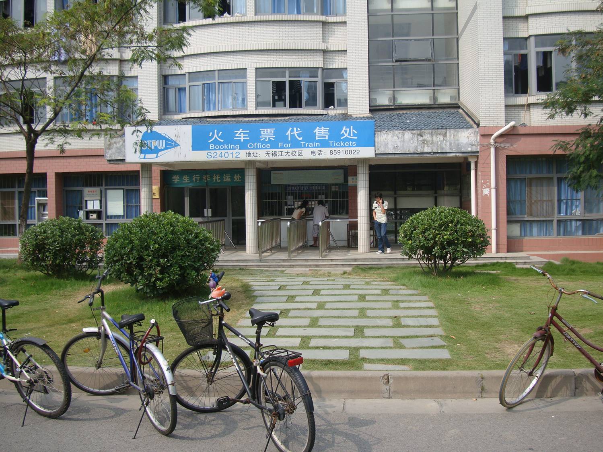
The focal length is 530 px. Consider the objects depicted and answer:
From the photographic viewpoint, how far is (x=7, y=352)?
5047 mm

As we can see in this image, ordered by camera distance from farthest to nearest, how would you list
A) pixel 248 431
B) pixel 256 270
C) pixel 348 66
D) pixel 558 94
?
pixel 348 66, pixel 256 270, pixel 558 94, pixel 248 431

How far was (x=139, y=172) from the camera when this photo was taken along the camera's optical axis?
16.7 meters

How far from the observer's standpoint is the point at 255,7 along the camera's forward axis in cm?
1617

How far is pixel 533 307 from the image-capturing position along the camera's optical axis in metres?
8.34

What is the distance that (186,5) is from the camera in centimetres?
1686

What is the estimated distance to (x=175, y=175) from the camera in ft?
57.5

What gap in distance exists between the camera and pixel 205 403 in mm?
5109

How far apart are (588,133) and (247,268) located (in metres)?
8.50

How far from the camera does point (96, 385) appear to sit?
569 centimetres

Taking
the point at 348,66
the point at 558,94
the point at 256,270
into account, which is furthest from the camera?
the point at 348,66

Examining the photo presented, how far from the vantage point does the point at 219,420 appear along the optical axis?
16.1ft

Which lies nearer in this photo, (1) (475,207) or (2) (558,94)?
(2) (558,94)

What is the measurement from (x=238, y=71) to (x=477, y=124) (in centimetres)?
728

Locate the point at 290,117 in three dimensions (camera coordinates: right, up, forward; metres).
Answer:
(-0.33, 3.27, 16.00)

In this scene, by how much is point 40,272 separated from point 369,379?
29.8 ft

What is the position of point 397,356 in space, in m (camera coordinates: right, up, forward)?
(1.13, -1.53, 6.25)

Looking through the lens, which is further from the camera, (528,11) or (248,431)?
(528,11)

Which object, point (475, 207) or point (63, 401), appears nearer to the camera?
point (63, 401)

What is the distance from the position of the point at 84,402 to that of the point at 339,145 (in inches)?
403

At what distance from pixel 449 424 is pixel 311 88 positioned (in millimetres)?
13219

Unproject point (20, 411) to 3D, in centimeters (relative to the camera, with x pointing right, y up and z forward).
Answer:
(-276, -182, 521)

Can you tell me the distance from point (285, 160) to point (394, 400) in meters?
10.5
